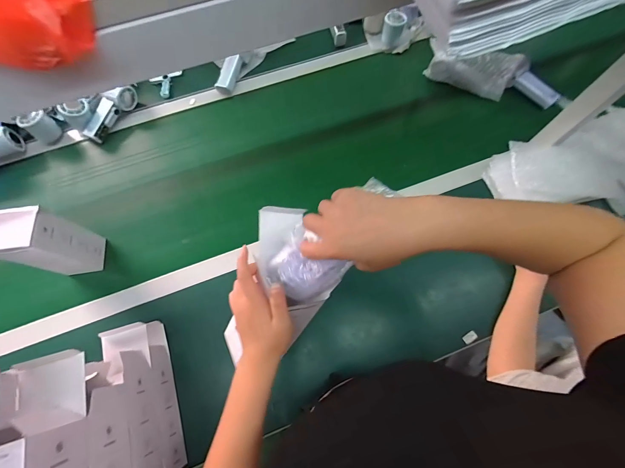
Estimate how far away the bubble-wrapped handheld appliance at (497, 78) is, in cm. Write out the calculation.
Edge pixels: (423, 74), (571, 101)
Actual size ≈ 37.0 cm
Apparent size = √((571 - 423)² + (101 - 74)²) = 150 px
Focal length ≈ 290 px
Distance from the camera = focal length × actual size / apparent size = 290 × 37.0 / 150 = 71.5 cm
